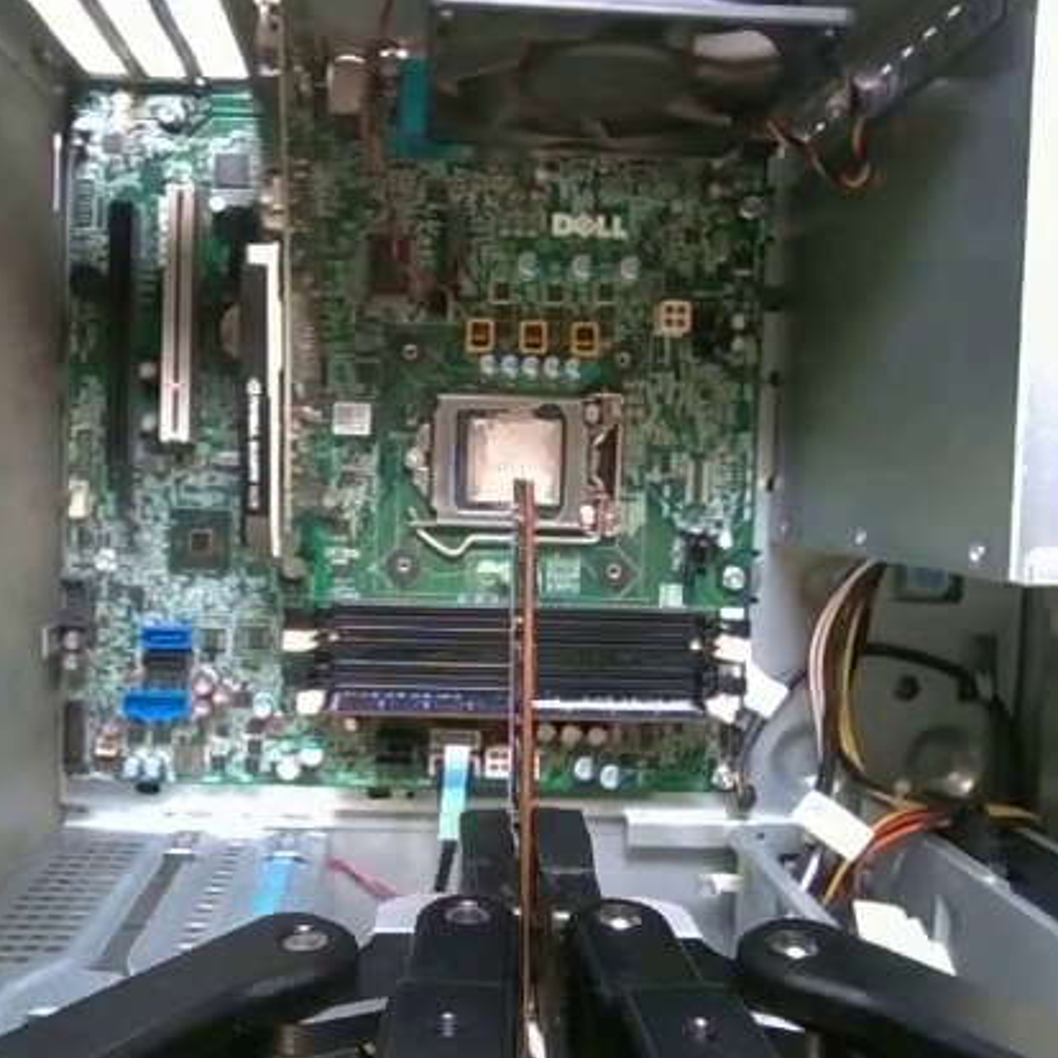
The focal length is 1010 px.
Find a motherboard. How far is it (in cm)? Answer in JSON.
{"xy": [348, 323], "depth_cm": 35.6}
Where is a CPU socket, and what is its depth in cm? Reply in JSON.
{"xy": [484, 443], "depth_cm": 35.4}
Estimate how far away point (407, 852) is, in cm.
38.2
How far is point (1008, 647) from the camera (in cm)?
37.8
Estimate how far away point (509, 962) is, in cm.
10.8
